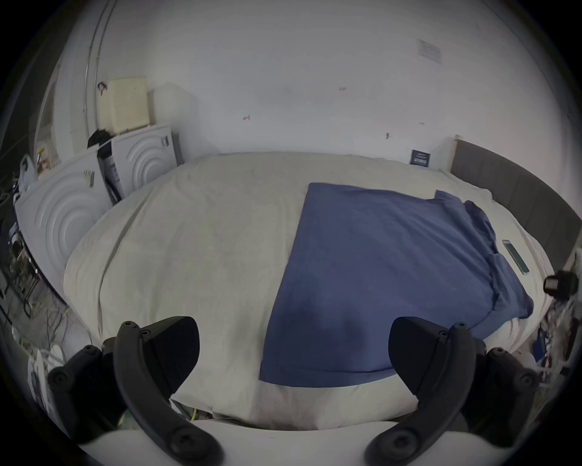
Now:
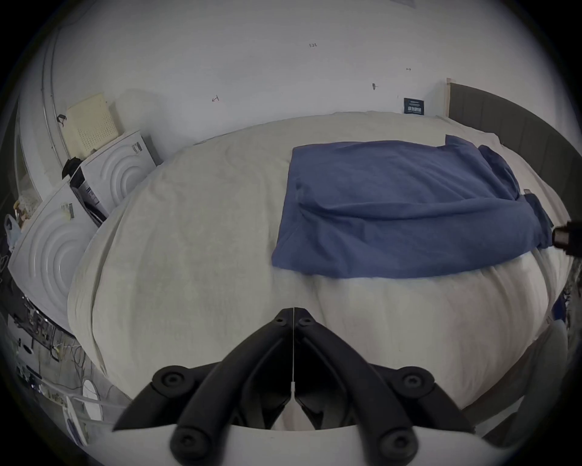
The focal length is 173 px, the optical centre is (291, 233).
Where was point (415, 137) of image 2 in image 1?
[411, 188]
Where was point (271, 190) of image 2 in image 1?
[288, 214]
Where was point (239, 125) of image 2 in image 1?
[262, 147]
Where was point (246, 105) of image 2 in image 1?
[272, 131]
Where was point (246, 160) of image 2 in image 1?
[269, 184]
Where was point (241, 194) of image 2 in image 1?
[264, 211]
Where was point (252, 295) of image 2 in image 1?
[269, 281]
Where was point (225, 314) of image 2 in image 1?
[247, 291]
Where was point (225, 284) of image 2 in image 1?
[250, 272]
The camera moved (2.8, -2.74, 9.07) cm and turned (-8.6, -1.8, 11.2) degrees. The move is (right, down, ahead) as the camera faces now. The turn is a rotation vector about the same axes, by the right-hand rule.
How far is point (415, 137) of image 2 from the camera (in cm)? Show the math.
Same point in image 1: (411, 188)
Lens distortion: too large to triangulate
Depth: about 41.5 cm
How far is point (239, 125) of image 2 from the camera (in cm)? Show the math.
Same point in image 1: (262, 147)
Lens distortion: too large to triangulate
Depth: about 93.6 cm
